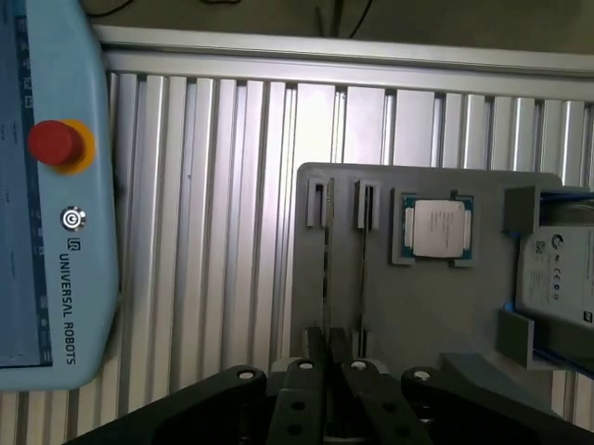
Taking depth into account, the chip at pixel x=439, y=226 and the spot at pixel x=305, y=383 are 0.203 m apart.
The distance between the camera and the table at pixel x=214, y=232 comes out to 0.291 m.
Of the two, the ram at pixel x=328, y=277 and the red button at pixel x=54, y=143, the one nearest the camera is the red button.
Depth-wise, the tray at pixel x=418, y=314 exceeds the drive at pixel x=561, y=274 by 0.050 m.
Looking through the camera, the chip at pixel x=439, y=226 is about 0.268 m away.
The nearer to the camera, of the spot at pixel x=305, y=383 and the pendant at pixel x=56, y=277, is the spot at pixel x=305, y=383.
The spot at pixel x=539, y=171 is at a depth of 0.289 m.
The camera is separated from the spot at pixel x=282, y=327 by 0.290 m.
